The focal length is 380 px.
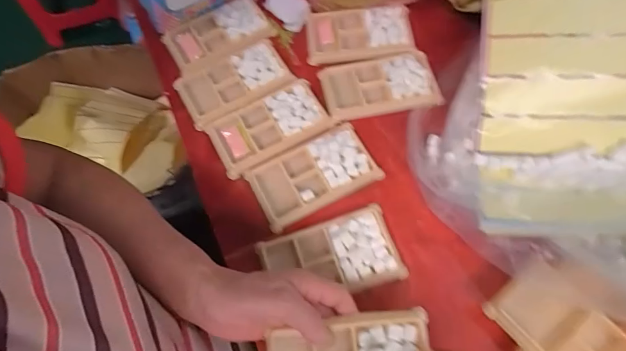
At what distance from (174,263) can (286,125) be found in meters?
0.213

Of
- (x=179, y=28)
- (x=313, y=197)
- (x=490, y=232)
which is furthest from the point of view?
(x=179, y=28)

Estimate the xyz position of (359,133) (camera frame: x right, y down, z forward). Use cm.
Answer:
(5.6, -5.0, 46.2)

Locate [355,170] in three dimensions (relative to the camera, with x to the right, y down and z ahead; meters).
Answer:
(0.047, -0.005, 0.431)

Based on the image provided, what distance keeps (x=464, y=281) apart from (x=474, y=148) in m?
0.141

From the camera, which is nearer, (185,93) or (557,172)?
(557,172)

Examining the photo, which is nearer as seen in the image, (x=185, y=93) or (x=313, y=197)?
(x=313, y=197)

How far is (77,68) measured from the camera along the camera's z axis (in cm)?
109.8

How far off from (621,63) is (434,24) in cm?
22.6

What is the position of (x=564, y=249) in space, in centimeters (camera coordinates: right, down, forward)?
(23.3, 6.8, 35.5)

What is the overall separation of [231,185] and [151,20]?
0.260 metres

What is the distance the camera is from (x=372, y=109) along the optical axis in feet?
1.519

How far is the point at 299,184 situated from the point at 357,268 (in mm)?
112

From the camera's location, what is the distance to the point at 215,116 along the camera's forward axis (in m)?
0.471

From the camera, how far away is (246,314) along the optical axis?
297 mm

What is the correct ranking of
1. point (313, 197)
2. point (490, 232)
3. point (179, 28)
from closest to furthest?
point (490, 232) → point (313, 197) → point (179, 28)

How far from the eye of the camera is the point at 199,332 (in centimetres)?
34.2

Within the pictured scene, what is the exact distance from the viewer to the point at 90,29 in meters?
1.466

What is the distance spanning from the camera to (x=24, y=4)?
4.342ft

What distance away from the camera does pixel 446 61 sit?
506 millimetres

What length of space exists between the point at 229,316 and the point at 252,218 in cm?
14.6

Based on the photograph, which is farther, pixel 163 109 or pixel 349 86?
pixel 163 109

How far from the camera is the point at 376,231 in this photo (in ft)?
1.311
